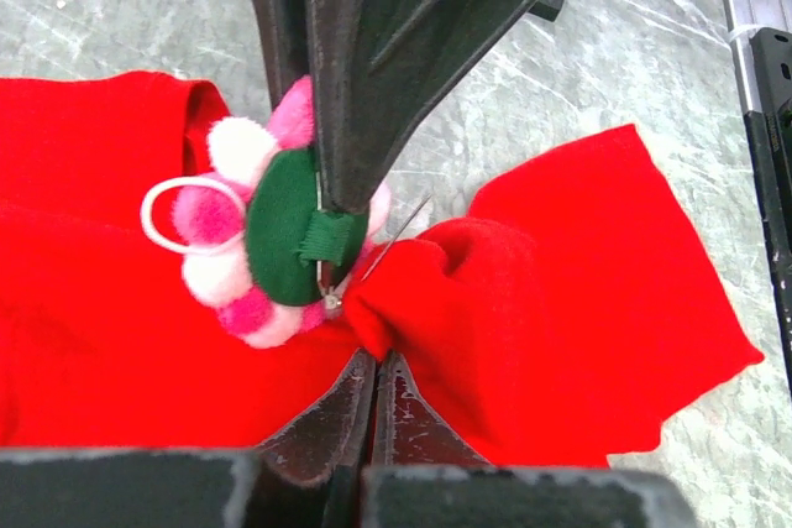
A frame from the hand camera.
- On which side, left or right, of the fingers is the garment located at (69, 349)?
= left
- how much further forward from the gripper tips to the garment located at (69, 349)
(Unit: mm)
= 41
